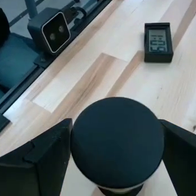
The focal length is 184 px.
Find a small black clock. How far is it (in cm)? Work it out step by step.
Position in the image: (159, 42)
Endpoints: (144, 42), (172, 42)
Size in pixels = 172 - 144 = 28 px
True size ~ 3.5 cm
Depth = focal length * true size / size in pixels = 184 * 3.5 / 28 = 23.0 cm
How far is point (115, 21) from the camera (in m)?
0.30
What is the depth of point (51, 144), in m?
0.07
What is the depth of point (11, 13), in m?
1.72
